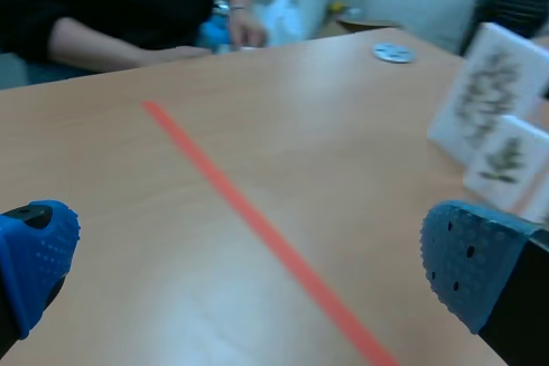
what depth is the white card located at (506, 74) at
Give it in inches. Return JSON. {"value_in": 18}
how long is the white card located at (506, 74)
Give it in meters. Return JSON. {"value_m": 0.15}
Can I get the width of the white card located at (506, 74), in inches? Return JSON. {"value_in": 3}
